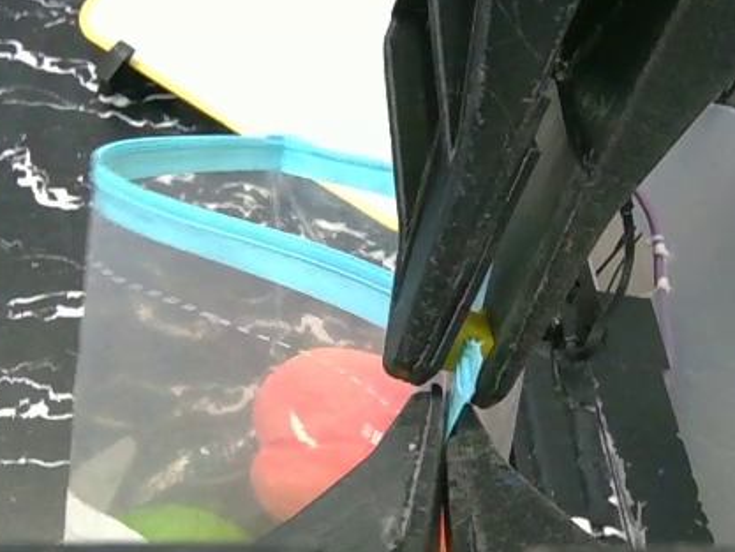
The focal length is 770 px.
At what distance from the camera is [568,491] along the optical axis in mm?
433

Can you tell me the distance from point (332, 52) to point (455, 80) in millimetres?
428

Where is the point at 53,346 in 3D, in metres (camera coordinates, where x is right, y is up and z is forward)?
(-0.170, -0.040, 0.437)

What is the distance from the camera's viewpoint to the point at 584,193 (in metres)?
0.121

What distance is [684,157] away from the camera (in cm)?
67.8

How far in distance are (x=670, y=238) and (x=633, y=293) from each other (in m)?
0.089

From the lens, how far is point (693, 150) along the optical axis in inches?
27.14

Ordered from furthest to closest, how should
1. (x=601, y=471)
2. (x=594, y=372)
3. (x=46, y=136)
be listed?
(x=46, y=136) → (x=594, y=372) → (x=601, y=471)

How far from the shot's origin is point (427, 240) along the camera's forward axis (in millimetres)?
129

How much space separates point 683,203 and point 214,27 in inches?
15.75

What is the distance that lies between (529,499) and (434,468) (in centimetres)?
2.2

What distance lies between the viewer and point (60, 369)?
0.428 metres

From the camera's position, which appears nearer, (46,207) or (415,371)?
(415,371)

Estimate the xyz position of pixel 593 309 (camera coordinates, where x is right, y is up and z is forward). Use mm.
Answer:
(160, -24, 523)

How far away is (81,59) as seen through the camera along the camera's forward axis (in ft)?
1.971

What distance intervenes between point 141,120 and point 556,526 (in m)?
0.537

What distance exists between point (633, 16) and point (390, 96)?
5.3 cm

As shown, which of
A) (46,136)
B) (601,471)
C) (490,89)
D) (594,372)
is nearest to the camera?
(490,89)

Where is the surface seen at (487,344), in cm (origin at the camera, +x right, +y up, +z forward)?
(2.2, -1.2, 13.4)

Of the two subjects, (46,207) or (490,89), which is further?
(46,207)

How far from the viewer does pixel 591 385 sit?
48.6 cm

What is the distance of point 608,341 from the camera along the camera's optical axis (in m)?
0.511
